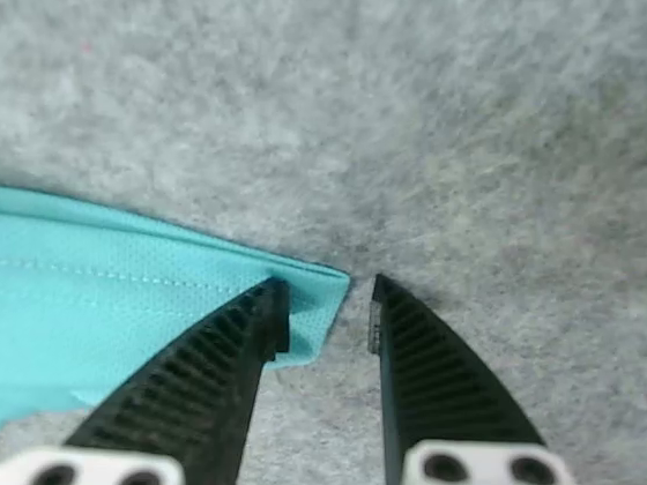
Query: Estimate depth: pixel (105, 234).
Result: Depth: 11.4cm.
Query: Camera-to-pixel (406, 94) range?
Result: 9.2cm or so.
Query: From the camera's point of view, which is nearer: pixel (232, 444) or pixel (599, 356)?
Result: Pixel (232, 444) is closer to the camera.
Query: Which is at a greater distance from the camera, pixel (61, 266) or pixel (93, 14)?
Result: Pixel (61, 266) is the farther one.
Query: Distance, pixel (93, 14) to pixel (105, 234)?
Result: It comes to 4.6cm.
Query: Could you work out the distance between pixel (406, 94) and pixel (599, 356)?
Result: Around 8.1cm.
